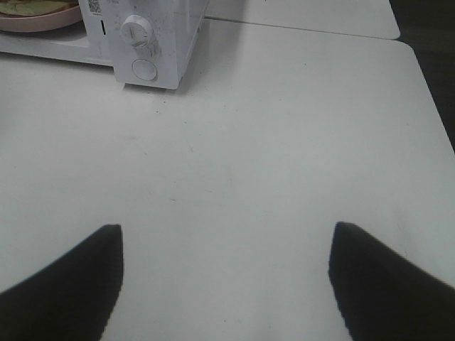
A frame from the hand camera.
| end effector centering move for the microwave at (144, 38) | Left: 9.6cm and up: 5.1cm |
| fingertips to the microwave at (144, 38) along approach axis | 37.4cm |
